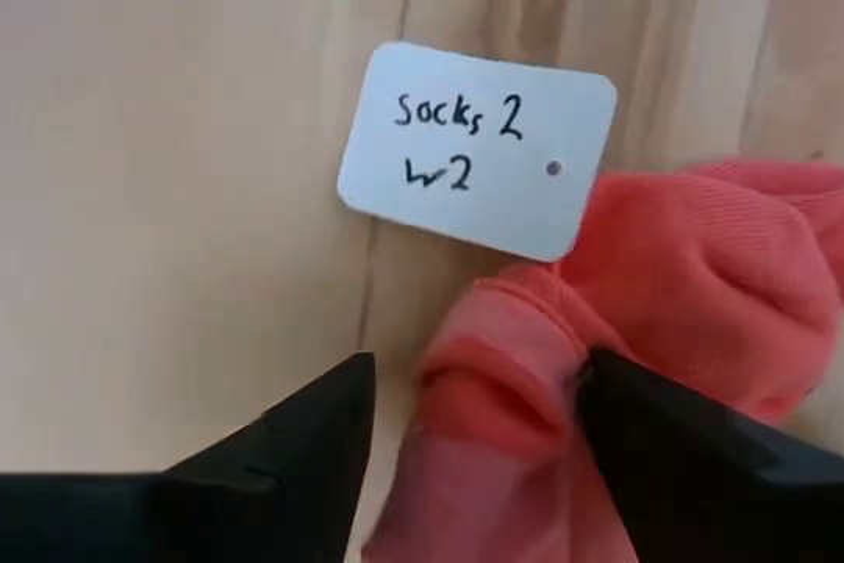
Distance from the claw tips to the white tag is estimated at 4.7 cm.
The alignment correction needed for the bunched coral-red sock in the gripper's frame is 3.4 cm right and 1.3 cm up.
